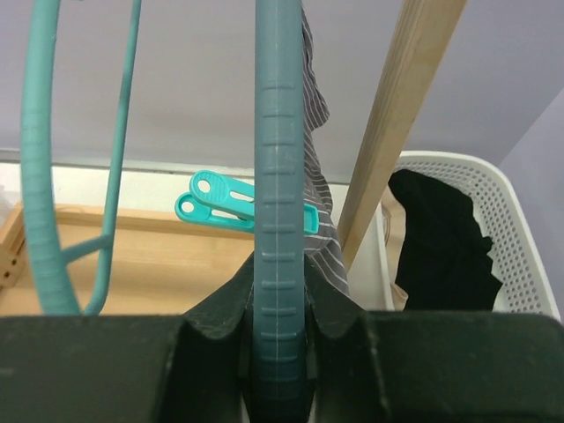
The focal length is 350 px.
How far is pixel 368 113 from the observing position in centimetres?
59.4

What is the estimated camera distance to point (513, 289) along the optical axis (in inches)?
21.33

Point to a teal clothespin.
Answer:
(237, 204)

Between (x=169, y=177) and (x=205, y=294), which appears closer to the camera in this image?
(x=205, y=294)

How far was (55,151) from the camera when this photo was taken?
28.83 inches

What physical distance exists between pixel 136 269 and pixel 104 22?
1.240 feet

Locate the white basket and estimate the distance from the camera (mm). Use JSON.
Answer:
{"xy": [519, 230], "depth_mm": 550}

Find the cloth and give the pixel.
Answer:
(319, 203)

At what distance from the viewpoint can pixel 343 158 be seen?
2.274 ft

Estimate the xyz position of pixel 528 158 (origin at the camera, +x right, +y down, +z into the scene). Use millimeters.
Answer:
(429, -90, 594)

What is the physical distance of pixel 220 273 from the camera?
1.910 feet

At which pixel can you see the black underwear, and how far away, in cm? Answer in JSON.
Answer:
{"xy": [436, 237], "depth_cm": 59.6}

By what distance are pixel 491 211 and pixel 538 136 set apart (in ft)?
0.471

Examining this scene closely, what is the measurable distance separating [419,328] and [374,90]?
0.572 m

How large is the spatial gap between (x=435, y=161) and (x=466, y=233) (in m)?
0.140

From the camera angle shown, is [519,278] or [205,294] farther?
[519,278]

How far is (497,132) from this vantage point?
2.008 ft

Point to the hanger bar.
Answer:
(279, 132)

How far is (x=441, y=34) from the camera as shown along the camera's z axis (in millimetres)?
161

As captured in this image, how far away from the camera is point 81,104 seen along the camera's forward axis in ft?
2.024

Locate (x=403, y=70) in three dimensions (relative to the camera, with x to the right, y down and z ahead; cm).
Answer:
(6.4, -7.3, 17.9)

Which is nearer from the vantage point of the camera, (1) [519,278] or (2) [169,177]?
(1) [519,278]
